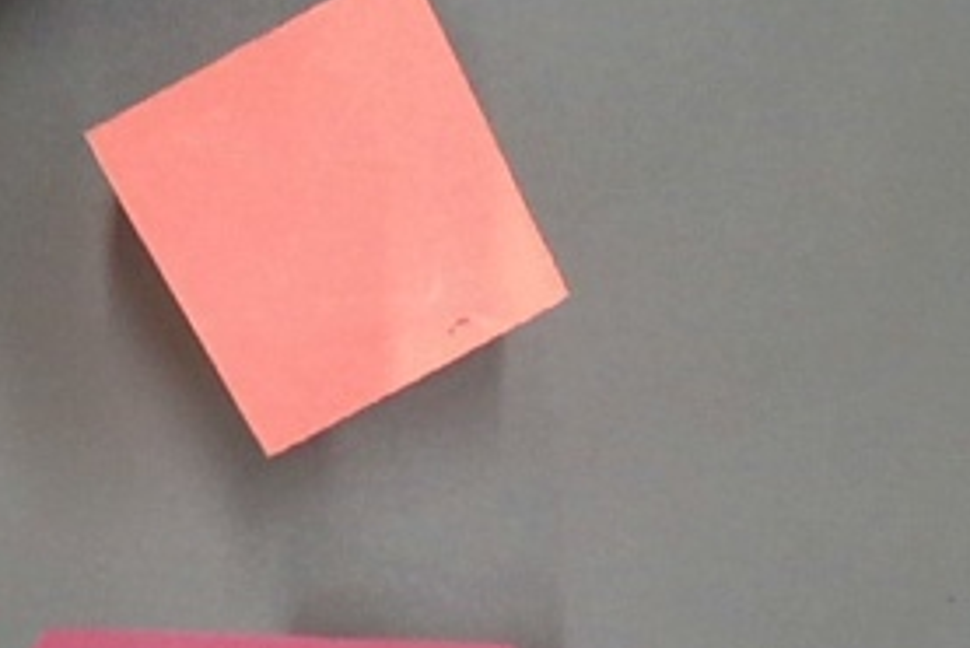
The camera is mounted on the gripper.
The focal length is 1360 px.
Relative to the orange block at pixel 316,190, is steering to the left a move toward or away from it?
toward
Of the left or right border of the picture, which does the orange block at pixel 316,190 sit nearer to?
left
